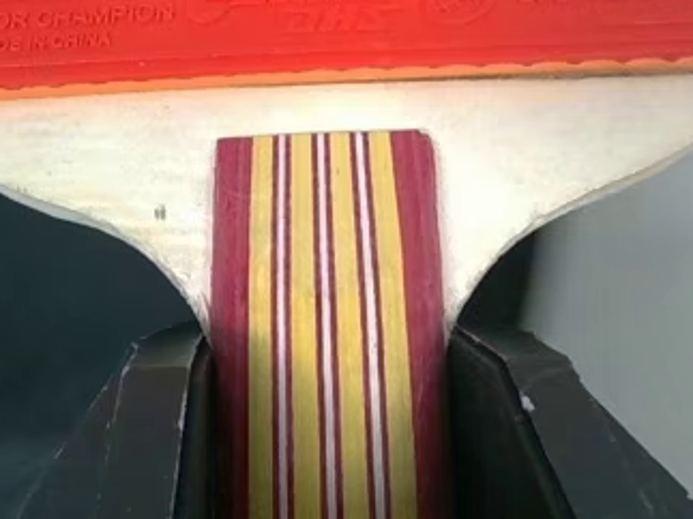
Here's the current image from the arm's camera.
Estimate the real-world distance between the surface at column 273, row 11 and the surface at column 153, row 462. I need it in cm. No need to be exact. 6 cm.
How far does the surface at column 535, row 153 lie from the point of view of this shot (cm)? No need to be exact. 10 cm.
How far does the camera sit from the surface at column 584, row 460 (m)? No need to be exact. 0.07 m.
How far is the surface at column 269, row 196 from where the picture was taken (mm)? 94 mm.
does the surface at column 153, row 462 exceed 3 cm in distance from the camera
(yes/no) Yes.
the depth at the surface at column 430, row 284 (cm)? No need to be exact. 9 cm.
